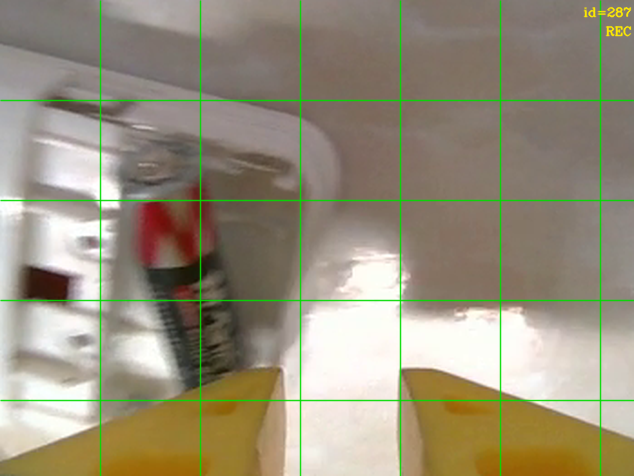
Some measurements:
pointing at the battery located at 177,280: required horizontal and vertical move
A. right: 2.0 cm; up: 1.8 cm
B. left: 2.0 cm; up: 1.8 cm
B
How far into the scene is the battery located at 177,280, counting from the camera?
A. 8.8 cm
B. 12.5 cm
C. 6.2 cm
A
